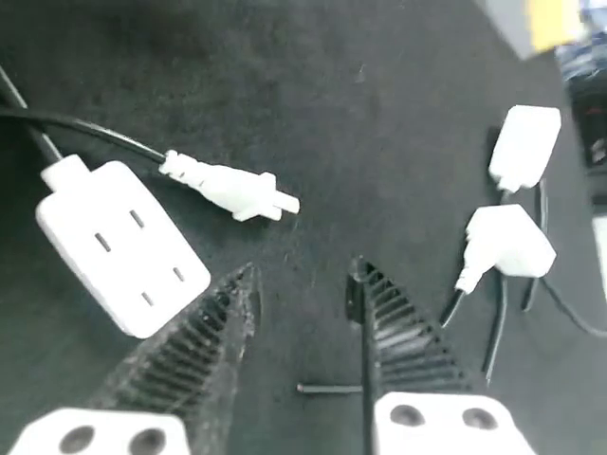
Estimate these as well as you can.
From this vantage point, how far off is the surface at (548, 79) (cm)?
35.3

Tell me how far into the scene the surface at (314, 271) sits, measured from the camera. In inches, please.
7.5

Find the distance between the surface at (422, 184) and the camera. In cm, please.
24.3

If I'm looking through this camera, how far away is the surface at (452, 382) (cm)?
8.6

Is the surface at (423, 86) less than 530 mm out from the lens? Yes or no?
Yes

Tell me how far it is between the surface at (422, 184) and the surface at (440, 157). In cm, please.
2.5

